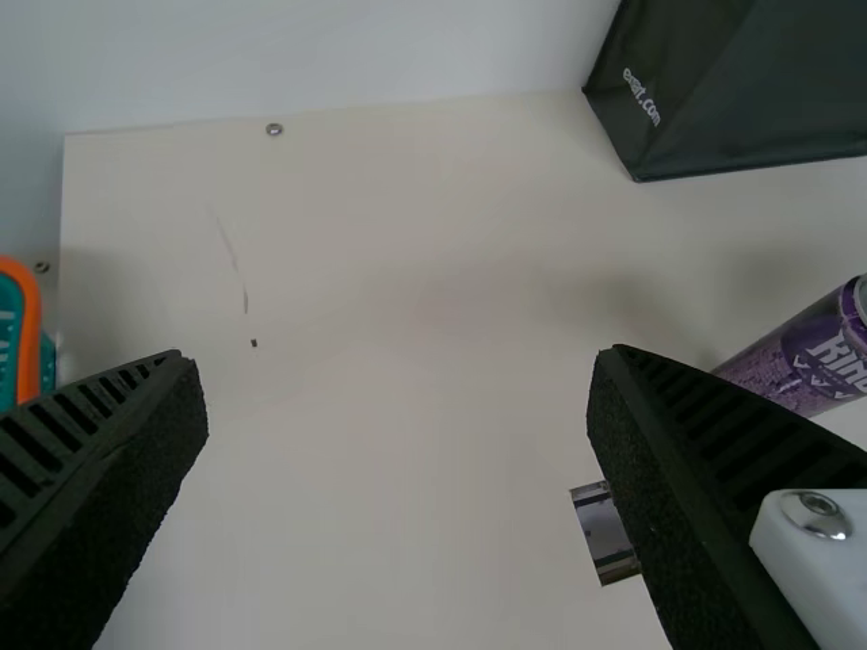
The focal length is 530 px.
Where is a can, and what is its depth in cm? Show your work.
Pixel: (812, 354)
Edge pixels: (788, 321), (841, 403)
Apparent size = √((841 - 788)² + (403 - 321)²) = 98 px
True size ≈ 5.2 cm
Distance = focal length · true size / apparent size = 530 · 5.2 / 98 = 28.1 cm
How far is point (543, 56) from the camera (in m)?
0.494
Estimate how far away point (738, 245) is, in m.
0.471
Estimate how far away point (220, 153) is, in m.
0.447
